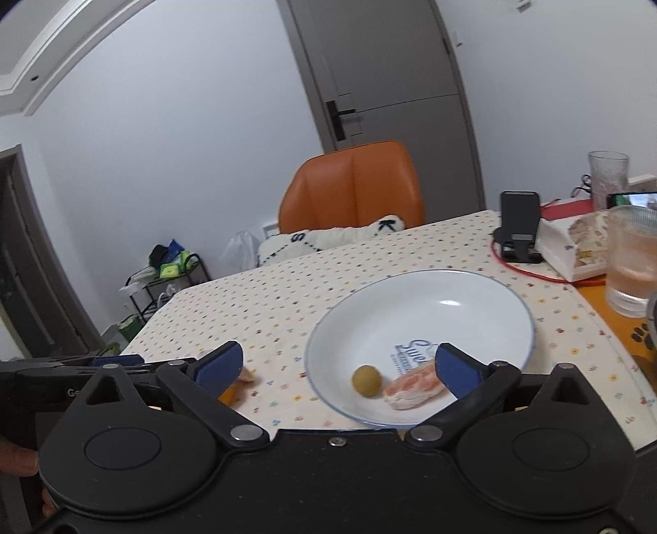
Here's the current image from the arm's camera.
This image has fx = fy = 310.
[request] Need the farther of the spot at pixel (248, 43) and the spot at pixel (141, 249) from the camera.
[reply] the spot at pixel (141, 249)
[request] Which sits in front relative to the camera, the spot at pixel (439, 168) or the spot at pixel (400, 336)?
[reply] the spot at pixel (400, 336)
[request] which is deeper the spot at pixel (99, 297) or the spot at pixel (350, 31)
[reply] the spot at pixel (99, 297)
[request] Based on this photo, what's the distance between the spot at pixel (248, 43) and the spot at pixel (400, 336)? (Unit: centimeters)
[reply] 185 cm
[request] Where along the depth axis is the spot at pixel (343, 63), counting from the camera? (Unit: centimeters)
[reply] 142 cm
